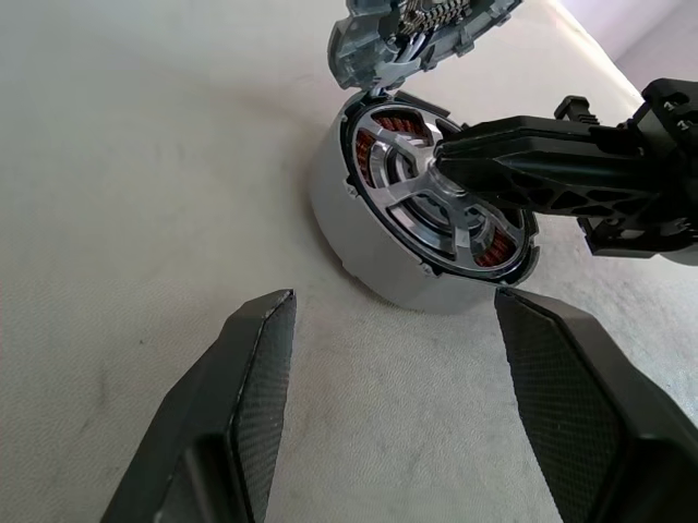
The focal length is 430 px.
what is distance of the silvery spoked rotor at pixel 394,162 to the camera -> Looks like 15.4 cm.
What is the depth value of the spot at 109,328? -> Looks like 11.0 cm.
Range to the motor housing at pixel 360,233? -> Somewhere near 14.1 cm.
Which is at less depth: the spot at 253,108 or the spot at 377,414? -> The spot at 377,414 is closer to the camera.
